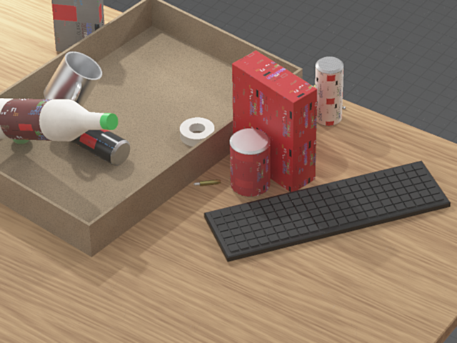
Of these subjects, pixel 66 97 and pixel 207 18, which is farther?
pixel 207 18

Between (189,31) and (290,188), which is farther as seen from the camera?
(189,31)

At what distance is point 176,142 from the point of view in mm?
3579

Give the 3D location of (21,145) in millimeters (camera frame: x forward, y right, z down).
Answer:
(3578, -396, -50)

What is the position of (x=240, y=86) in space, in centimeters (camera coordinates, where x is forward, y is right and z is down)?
(343.3, 2.2, -15.6)

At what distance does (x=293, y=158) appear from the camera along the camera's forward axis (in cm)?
341.2

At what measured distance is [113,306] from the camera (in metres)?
3.238

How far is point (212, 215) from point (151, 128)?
29.8 cm

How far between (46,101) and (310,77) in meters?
1.931

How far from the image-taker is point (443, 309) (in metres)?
3.221

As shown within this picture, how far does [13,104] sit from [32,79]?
0.180 m

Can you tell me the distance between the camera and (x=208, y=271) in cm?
330.4

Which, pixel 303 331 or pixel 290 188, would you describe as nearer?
pixel 303 331

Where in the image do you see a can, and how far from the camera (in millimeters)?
(250, 162), 3398 millimeters

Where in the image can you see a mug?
[73, 78]

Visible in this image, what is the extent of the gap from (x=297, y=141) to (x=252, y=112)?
0.109 meters

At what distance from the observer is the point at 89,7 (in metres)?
3.729

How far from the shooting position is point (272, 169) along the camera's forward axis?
3.477m

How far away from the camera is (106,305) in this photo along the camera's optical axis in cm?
323.9
